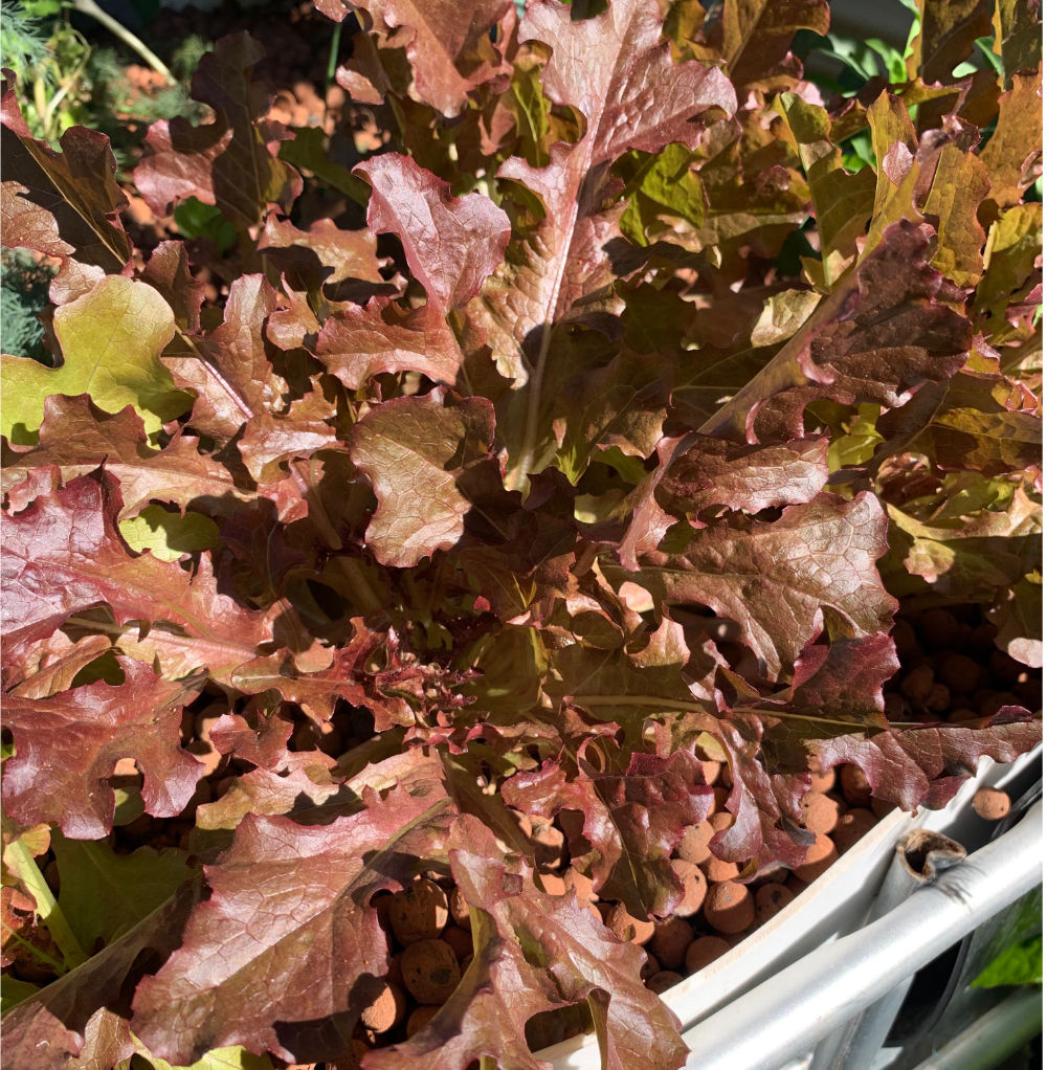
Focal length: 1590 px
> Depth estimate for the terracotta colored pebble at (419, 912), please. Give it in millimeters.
Looks like 383 mm.
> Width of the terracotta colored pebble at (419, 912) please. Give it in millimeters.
I'd say 14 mm.
